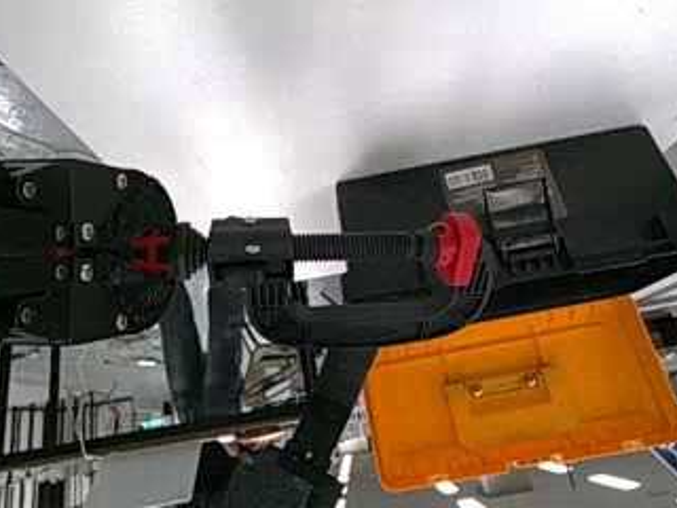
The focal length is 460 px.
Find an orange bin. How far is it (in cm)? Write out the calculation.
Pixel: (540, 386)
Opposite edges: (371, 419), (658, 368)
Apparent size = sqrt((658 - 371)**2 + (419 - 368)**2) = 291 px
Actual size ~ 35.7 cm
Distance = focal length * actual size / apparent size = 460 * 35.7 / 291 = 56.4 cm
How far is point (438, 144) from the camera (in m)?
0.449
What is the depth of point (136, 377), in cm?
507.9
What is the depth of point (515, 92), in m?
0.392
